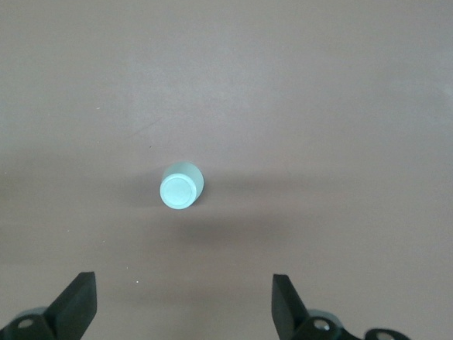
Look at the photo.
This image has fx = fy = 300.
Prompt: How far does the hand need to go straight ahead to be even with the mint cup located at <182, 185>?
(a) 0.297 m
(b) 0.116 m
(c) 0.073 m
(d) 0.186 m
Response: a

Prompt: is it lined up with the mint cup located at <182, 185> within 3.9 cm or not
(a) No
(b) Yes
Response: b

